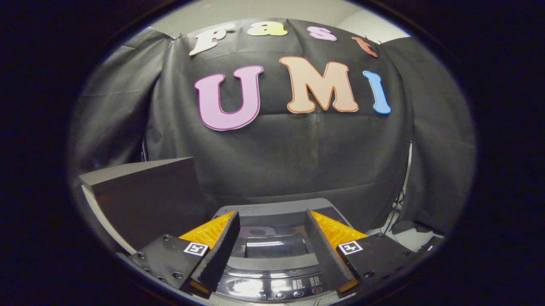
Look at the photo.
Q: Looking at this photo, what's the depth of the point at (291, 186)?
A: Maybe 462 mm.
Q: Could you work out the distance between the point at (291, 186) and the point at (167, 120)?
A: Close to 574 mm.
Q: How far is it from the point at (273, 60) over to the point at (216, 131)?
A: ~388 mm
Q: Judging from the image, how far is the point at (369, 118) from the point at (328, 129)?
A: It's about 207 mm.
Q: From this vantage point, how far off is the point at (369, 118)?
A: 439 mm from the camera.
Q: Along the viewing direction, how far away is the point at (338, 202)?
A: It's roughly 475 mm from the lens.
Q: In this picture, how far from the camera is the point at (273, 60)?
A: Looks like 411 mm.
